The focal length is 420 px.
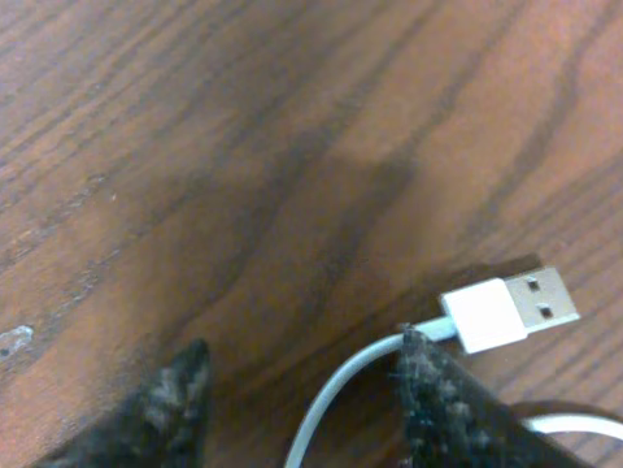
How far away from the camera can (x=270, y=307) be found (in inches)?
3.93

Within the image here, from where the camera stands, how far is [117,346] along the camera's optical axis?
10.0 centimetres

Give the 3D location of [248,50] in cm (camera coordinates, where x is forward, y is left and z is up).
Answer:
(11.1, 1.7, 4.9)

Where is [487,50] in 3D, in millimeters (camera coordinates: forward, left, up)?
(108, -45, 47)

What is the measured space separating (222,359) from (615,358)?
88 millimetres

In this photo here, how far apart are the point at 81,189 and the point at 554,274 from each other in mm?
117

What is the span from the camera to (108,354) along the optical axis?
100mm

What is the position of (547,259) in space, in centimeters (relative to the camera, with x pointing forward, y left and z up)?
(9.8, -5.4, -0.6)

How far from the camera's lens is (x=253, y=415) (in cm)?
9.6

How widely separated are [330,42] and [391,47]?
0.052 feet

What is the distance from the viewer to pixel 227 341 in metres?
0.10

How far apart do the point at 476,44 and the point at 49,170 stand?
0.380 feet

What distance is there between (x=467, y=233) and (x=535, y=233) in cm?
1.5

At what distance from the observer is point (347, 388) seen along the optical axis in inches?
3.77

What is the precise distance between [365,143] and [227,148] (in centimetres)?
3.5

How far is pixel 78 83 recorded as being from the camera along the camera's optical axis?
112 millimetres

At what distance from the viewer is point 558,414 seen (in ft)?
0.30

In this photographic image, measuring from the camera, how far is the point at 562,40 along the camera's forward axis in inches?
4.21
